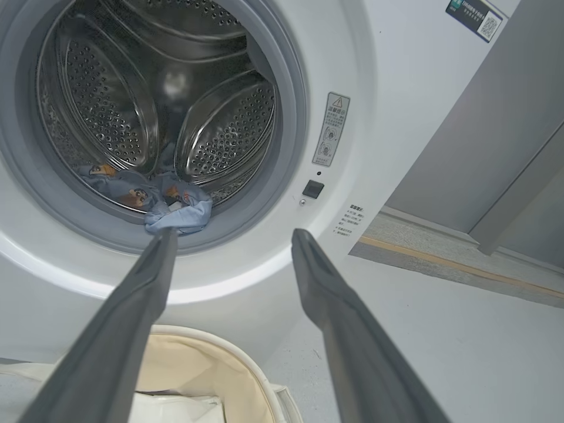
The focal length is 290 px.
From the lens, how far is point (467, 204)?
1804 mm

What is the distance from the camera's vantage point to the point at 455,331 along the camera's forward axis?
3.897ft

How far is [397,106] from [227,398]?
51.4cm

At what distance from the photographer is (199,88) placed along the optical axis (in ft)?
1.957

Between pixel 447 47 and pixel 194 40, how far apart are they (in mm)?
428

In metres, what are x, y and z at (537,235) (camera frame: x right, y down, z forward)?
(1.544, 0.147, 1.903)

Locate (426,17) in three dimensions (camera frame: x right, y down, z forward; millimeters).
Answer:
(136, -184, 281)

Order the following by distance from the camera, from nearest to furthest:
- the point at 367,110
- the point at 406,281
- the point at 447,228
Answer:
the point at 367,110, the point at 406,281, the point at 447,228

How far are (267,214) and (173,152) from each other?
400mm

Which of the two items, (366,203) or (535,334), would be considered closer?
(366,203)

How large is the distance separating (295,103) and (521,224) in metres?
2.026

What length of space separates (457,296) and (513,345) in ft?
0.859

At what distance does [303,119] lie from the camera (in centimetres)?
32.5

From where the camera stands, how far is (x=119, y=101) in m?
0.572

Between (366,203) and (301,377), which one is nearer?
(366,203)

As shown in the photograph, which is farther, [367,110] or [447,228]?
[447,228]

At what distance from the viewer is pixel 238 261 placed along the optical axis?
0.433m

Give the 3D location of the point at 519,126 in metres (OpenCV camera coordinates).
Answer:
(1.185, -0.428, 1.554)

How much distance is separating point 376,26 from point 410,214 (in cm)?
155.4

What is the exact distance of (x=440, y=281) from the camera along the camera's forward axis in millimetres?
1489

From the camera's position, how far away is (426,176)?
5.321ft

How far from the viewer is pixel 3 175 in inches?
10.99

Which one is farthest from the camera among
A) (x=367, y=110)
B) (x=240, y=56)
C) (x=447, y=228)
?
(x=447, y=228)
